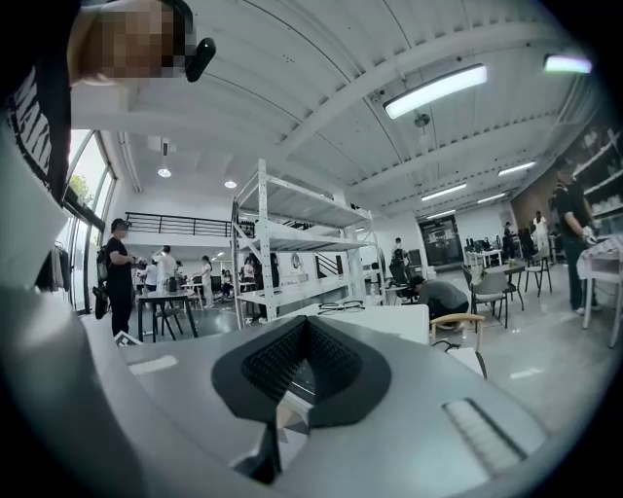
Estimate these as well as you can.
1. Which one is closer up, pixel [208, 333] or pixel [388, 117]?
pixel [388, 117]
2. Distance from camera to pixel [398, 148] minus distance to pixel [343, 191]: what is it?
-0.89 meters
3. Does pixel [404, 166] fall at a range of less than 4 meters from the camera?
yes
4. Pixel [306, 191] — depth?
1.26 meters
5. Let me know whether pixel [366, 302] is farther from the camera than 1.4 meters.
yes
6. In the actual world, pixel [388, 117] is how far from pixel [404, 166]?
1.31 meters
